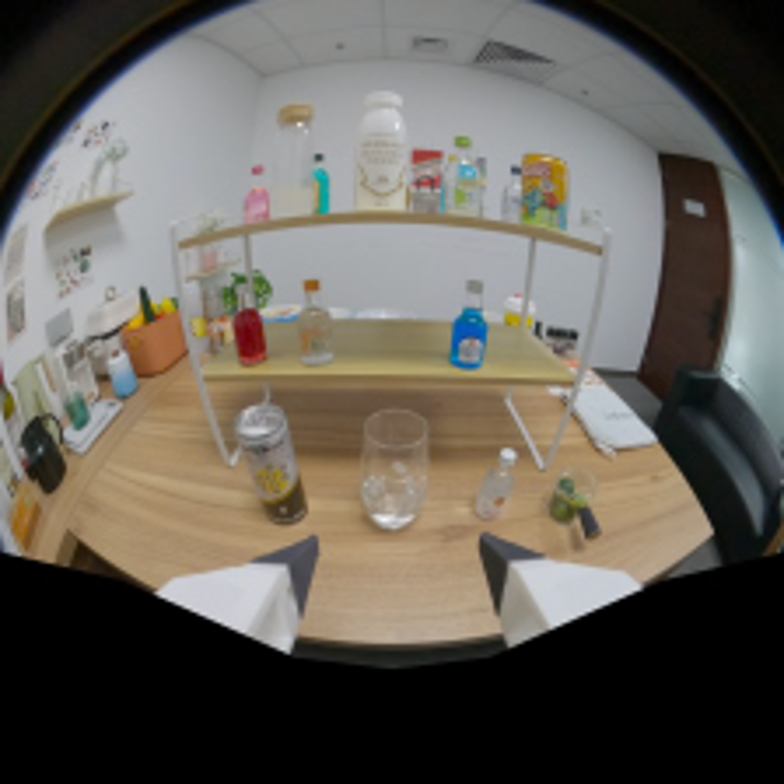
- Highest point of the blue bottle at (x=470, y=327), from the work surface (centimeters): 25.0
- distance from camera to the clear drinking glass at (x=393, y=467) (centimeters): 27.4
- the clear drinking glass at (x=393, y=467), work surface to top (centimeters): 13.6
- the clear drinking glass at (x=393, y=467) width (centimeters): 6.1
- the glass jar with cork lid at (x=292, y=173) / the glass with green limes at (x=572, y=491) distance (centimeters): 48.2
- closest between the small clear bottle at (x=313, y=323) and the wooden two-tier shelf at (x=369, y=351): small clear bottle
